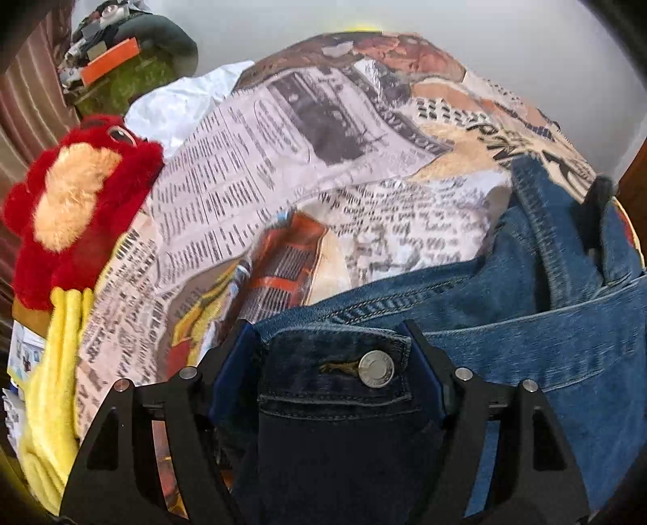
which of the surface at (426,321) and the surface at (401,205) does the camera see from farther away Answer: The surface at (401,205).
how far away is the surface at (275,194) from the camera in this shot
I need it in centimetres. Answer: 20.4 centimetres.
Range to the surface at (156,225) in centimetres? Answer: 18.1 centimetres.
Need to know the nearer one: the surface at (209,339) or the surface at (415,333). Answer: The surface at (415,333).
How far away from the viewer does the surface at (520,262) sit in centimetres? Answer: 10.3 centimetres.
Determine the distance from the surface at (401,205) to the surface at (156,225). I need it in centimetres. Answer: 20.3 centimetres.
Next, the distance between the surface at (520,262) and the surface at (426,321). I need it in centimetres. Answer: 6.3 centimetres.
